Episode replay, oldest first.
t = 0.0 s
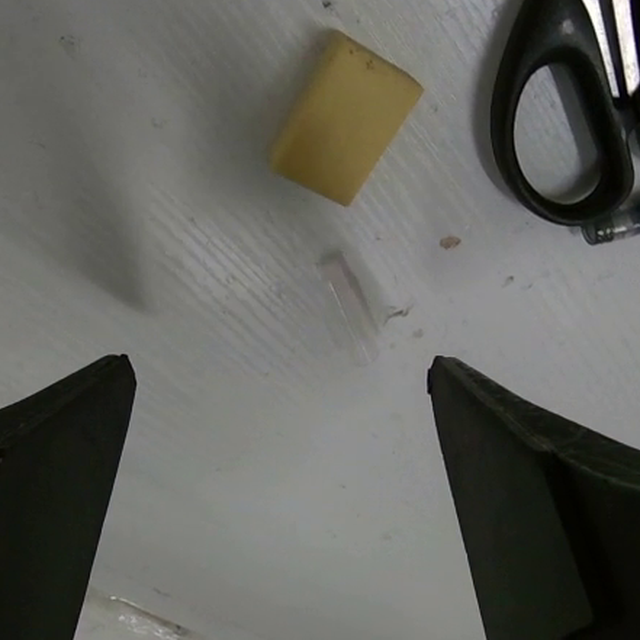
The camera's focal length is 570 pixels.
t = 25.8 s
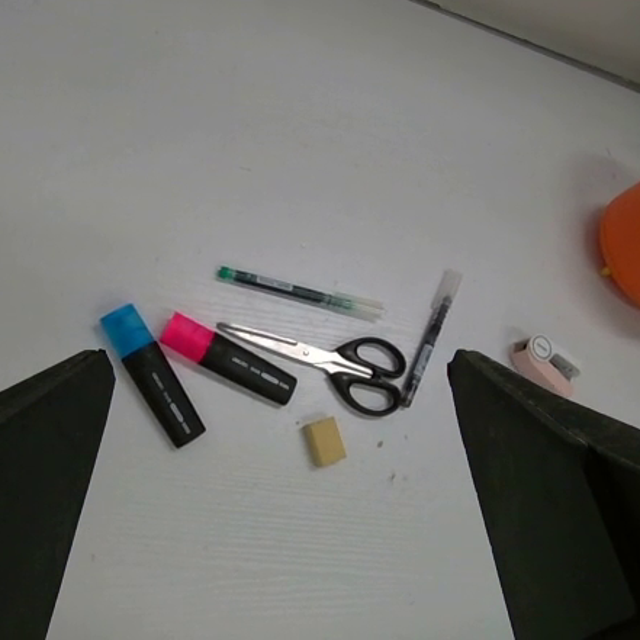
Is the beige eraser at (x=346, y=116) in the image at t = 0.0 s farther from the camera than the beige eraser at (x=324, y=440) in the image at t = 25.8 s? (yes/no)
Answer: no
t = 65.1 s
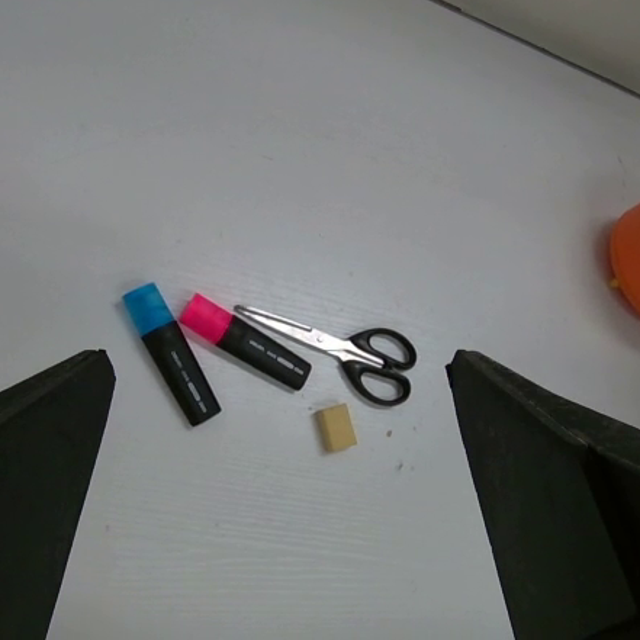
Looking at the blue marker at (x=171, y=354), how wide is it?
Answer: 2.4cm
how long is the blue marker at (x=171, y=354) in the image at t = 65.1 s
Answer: 10.3cm
